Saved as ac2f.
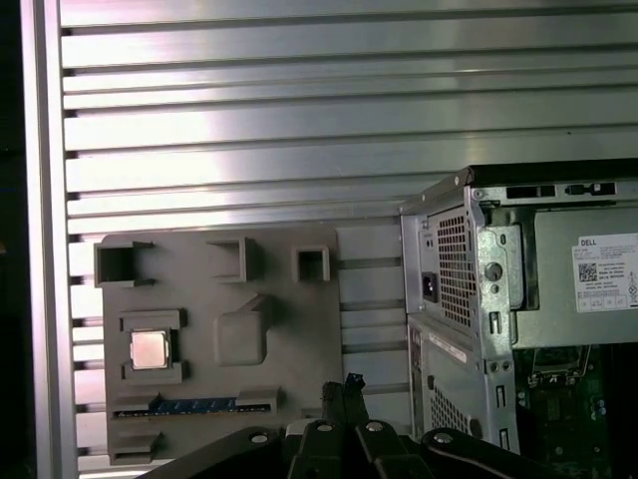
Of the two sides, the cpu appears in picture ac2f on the left.
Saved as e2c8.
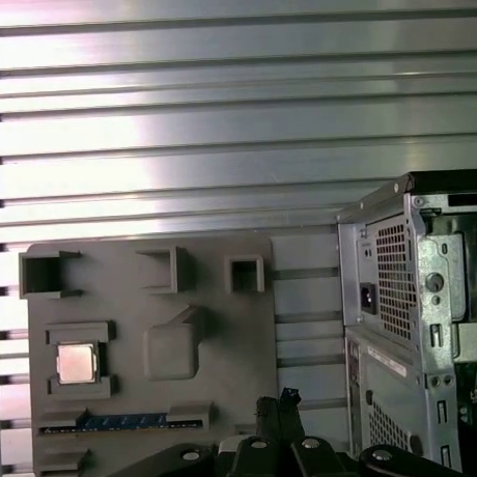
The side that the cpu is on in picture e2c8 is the left.
